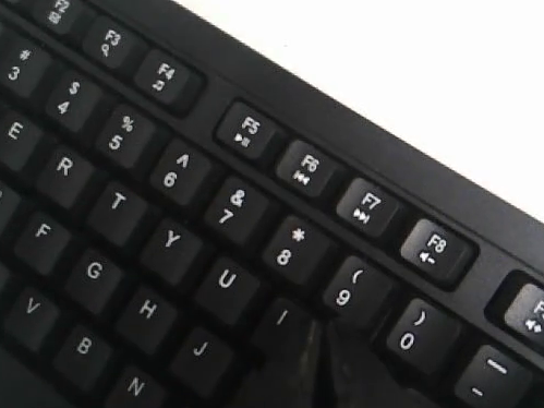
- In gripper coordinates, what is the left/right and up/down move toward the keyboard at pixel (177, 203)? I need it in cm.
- Left: 3.9 centimeters, then up: 3.1 centimeters
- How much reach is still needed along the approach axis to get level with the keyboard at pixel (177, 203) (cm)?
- 3.9 centimeters
